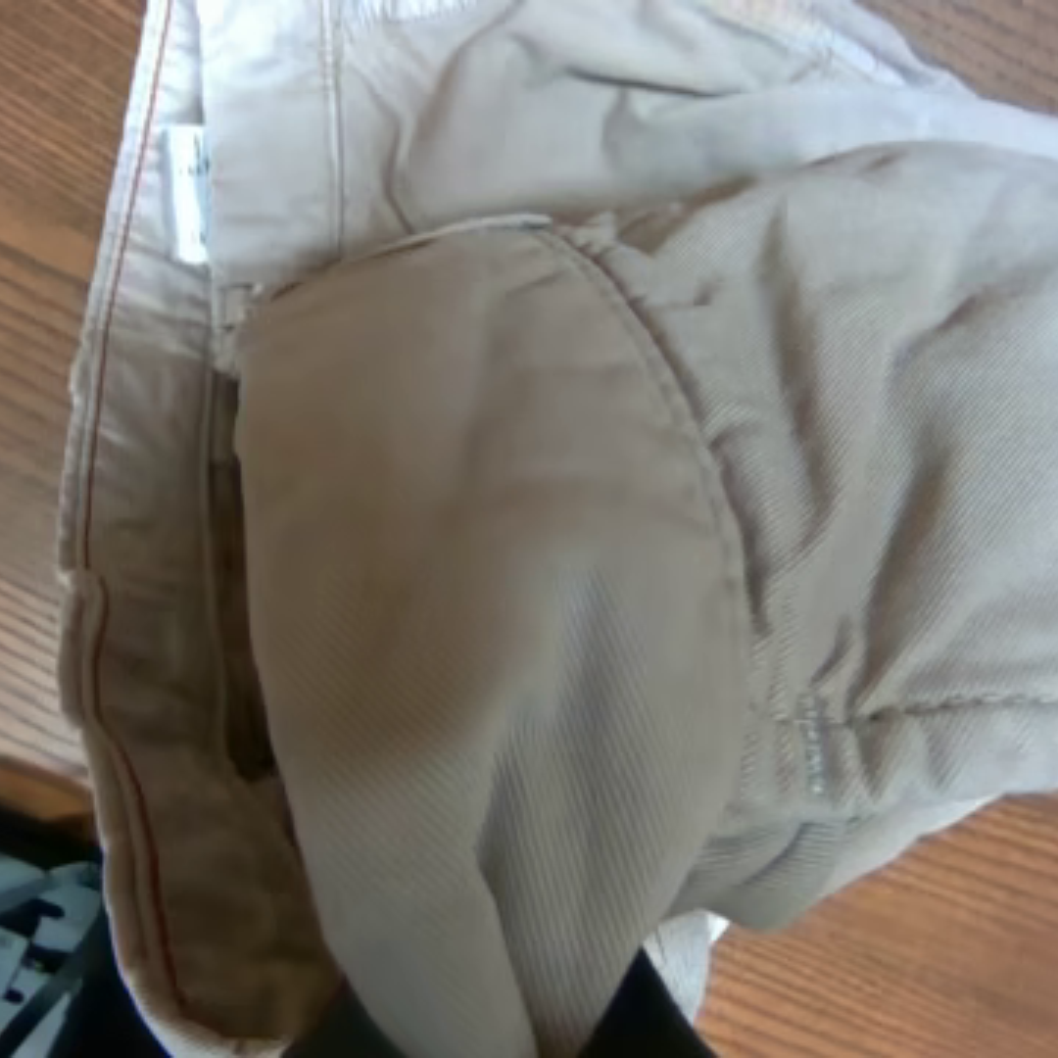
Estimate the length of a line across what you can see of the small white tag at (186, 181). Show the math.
True size ~ 4.0 cm
Endpoints: (186, 127), (186, 263)
Size in pixels = 263 - 127 = 136 px
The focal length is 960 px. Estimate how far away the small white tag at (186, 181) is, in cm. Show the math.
Depth = focal length * true size / size in pixels = 960 * 4.0 / 136 = 28.2 cm
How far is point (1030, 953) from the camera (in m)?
0.085
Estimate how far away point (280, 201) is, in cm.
28.7
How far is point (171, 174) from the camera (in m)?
0.285
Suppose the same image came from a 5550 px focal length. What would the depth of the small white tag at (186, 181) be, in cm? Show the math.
Depth = focal length * true size / size in pixels = 5550 * 4.0 / 136 = 163.2 cm
